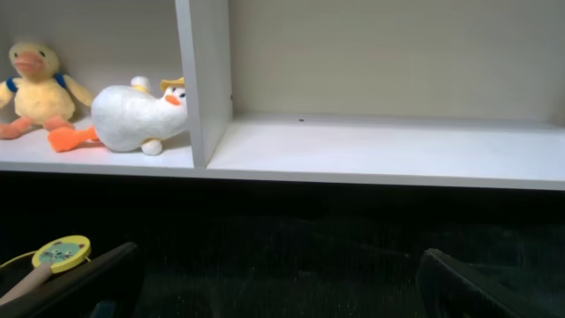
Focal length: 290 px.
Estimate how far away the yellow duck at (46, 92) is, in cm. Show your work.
Actual span ~ 11.0 cm
Edges: (46, 47), (46, 128)
Apparent span = 128 - 47 = 81 px
Depth = focal length * actual span / apparent span = 290 * 11.0 / 81 = 39.4 cm
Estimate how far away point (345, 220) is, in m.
0.37
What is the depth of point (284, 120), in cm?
45.0
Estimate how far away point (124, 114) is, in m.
0.31
